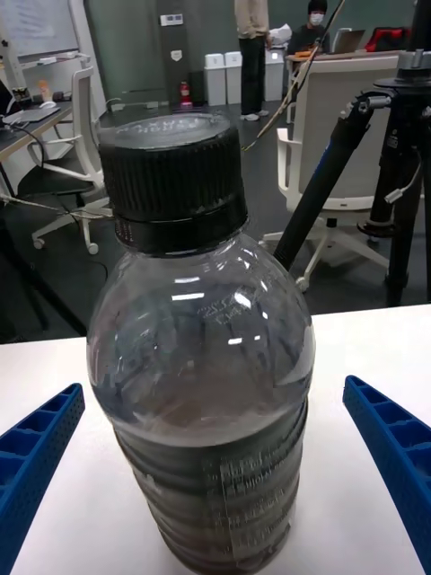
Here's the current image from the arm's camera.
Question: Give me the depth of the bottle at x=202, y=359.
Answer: 7.9 cm.

